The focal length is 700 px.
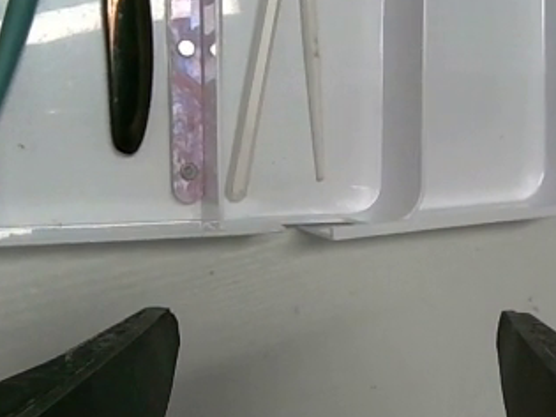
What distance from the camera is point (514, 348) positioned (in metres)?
0.13

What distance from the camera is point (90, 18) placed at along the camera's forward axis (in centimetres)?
26.6

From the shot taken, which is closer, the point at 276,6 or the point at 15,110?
the point at 15,110

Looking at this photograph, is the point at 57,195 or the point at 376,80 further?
the point at 376,80

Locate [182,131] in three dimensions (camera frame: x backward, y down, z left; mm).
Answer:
(-274, -29, 36)

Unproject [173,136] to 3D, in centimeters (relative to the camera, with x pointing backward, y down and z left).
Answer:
(-27.3, -2.7, 3.9)

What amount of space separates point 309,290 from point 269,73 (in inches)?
3.70

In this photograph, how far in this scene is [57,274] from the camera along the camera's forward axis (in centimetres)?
27.3

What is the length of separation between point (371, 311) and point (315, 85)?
105 millimetres

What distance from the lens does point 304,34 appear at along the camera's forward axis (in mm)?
290

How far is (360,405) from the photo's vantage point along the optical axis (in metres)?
0.32

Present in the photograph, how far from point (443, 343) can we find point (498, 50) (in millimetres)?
142

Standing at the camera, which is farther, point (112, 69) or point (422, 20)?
point (422, 20)

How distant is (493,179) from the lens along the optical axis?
1.069ft

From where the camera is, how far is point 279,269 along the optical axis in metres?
0.30

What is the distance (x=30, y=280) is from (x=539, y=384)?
21.0 centimetres

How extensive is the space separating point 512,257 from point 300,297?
0.371 feet

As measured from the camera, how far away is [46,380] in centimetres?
10.5

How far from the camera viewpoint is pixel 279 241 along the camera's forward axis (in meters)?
0.30

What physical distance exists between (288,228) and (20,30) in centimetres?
12.5

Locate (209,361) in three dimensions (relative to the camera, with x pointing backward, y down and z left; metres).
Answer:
(-0.294, 0.064, 0.028)

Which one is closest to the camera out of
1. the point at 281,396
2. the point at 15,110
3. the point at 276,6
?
the point at 15,110

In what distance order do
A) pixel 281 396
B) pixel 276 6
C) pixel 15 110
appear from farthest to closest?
pixel 281 396 → pixel 276 6 → pixel 15 110
